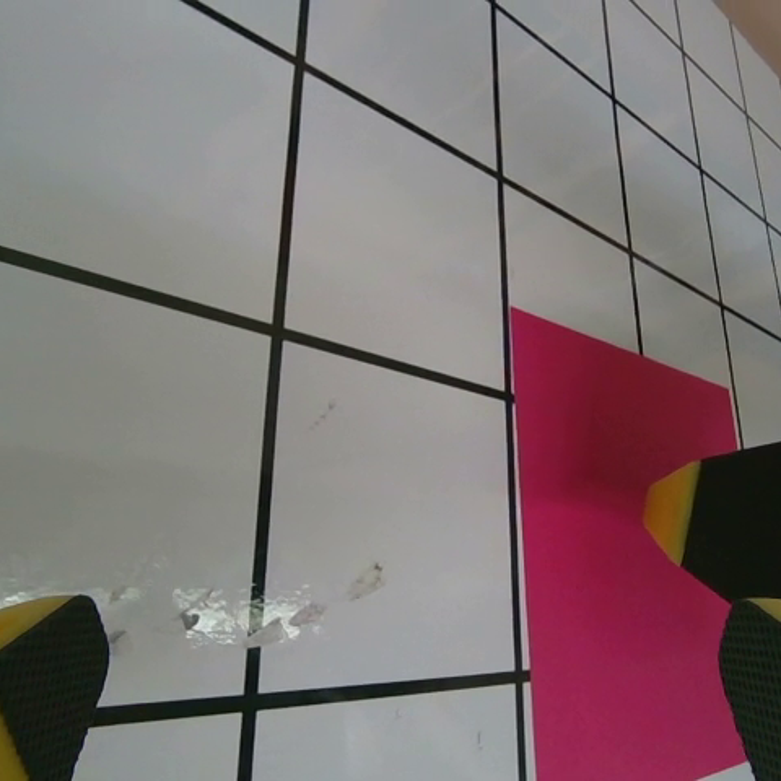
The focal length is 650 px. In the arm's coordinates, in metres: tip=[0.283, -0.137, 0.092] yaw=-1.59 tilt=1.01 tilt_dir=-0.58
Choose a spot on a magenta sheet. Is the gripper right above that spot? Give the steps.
Magenta sheet: at (625, 630)
Spot straight below the gripper: (186, 623)
Offset right in the image ≈ 0.185 m
Offset up in the image ≈ -0.003 m
Image right, in the arm's axes = (cos(yaw), sin(yaw)) = (cos(-1.59), sin(-1.59)) = (-0.019, -1.000)
Image up, in the arm's axes = (-sin(yaw), cos(yaw)) = (1.000, -0.019)
Move = offset right × image right + offset up × image up = 0.185 × (-0.019, -1.000) + (-0.003) × (1.000, -0.019) = (-0.007, -0.185) m
Goal = tip + move = (0.283, -0.137) + (-0.007, -0.185) = (0.276, -0.322) m
Length of the move = √((-0.007)² + (-0.185)²) = 0.185 m
Lined up (within 0.02 m)? 0.185 ≥ 0.02, so no
